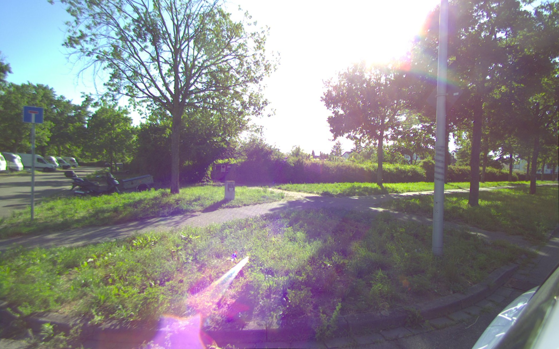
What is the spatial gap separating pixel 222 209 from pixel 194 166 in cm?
1390

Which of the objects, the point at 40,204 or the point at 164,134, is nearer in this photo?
the point at 40,204

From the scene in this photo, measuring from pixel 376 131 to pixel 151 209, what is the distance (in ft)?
51.7

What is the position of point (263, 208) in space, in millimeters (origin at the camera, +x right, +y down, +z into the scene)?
(-394, 1168, 9392)

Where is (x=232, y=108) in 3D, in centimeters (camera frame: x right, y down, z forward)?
(-190, -264, 1274)

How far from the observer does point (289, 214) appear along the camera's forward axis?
7768 millimetres

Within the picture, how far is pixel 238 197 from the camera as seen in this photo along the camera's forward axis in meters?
10.4

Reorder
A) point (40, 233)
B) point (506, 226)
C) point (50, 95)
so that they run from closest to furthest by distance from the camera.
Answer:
1. point (40, 233)
2. point (506, 226)
3. point (50, 95)

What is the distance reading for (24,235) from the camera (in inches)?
249

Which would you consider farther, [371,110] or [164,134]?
[371,110]

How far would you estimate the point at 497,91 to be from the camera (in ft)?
34.8

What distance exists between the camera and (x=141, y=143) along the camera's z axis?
794 inches

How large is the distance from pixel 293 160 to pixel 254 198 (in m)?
13.8

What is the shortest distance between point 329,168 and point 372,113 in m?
8.05

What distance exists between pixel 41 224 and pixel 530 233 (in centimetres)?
1198

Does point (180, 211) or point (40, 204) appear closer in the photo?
point (180, 211)

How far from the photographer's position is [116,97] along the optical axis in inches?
449

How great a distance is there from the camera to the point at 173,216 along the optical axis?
8.09 meters

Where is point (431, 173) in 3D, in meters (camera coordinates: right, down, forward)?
(19.03, 0.30, 35.28)

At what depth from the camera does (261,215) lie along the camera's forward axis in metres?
7.47

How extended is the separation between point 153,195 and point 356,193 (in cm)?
957

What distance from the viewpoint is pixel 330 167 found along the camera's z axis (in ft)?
90.7

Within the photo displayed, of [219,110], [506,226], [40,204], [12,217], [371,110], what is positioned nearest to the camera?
[506,226]
